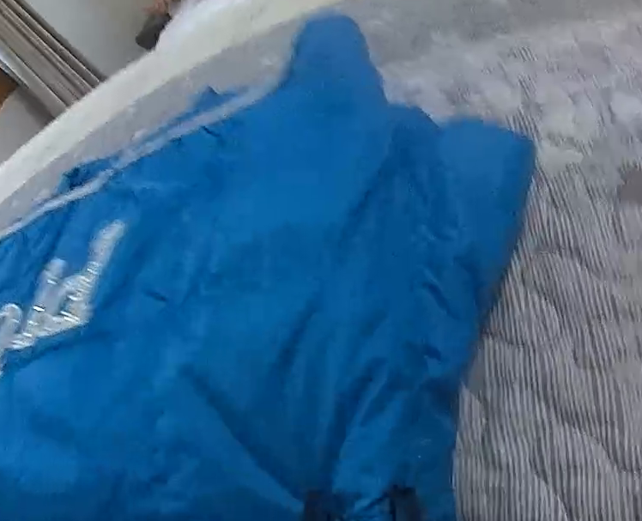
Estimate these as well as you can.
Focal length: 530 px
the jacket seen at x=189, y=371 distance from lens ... 140 millimetres
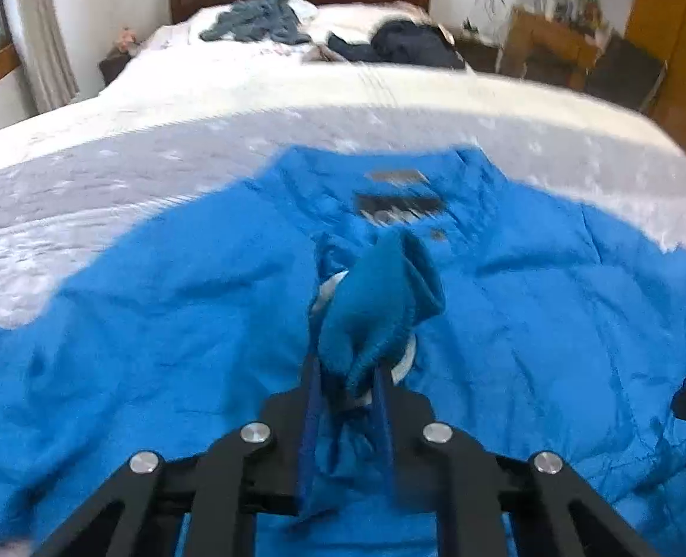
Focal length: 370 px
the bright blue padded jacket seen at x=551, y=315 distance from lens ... 203 millimetres
